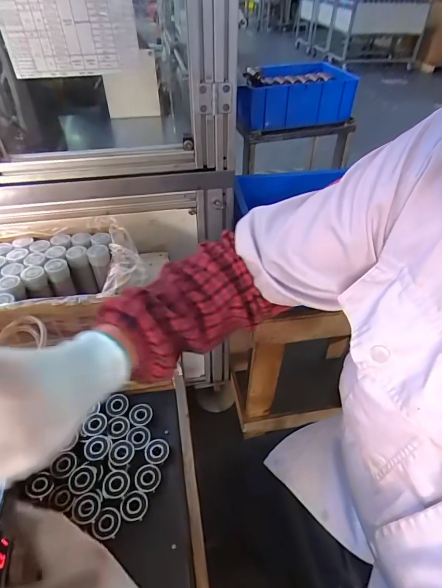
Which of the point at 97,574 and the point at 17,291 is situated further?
the point at 17,291

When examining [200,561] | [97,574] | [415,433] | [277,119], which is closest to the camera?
[97,574]

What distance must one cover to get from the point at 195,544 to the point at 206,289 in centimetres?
28.5

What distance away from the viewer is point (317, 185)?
38.27 inches

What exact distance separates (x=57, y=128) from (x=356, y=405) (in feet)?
3.294

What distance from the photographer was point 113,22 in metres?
0.529

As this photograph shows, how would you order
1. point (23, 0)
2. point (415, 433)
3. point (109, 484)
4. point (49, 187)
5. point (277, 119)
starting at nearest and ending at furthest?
point (415, 433) → point (109, 484) → point (23, 0) → point (49, 187) → point (277, 119)

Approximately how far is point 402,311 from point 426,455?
0.107 meters

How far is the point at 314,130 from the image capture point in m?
1.484

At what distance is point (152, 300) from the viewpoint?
0.983 feet

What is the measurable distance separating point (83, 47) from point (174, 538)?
683mm

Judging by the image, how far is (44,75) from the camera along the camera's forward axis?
0.558 m

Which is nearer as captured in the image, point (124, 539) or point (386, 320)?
point (386, 320)

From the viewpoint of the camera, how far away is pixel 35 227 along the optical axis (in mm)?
729

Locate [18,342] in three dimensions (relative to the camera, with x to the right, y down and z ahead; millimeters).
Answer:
(-312, 75, 554)

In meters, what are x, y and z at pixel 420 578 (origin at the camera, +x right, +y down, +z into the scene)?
(0.142, 0.203, 0.255)

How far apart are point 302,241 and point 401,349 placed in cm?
12.4

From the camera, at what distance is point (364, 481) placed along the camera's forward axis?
0.354 meters

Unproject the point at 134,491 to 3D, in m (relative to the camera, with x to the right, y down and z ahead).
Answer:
(-0.102, 0.233, 0.424)

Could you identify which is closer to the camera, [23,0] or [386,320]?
[386,320]

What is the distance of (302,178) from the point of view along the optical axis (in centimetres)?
95.2

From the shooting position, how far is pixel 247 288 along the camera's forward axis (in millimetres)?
366

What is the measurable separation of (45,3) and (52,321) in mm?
451
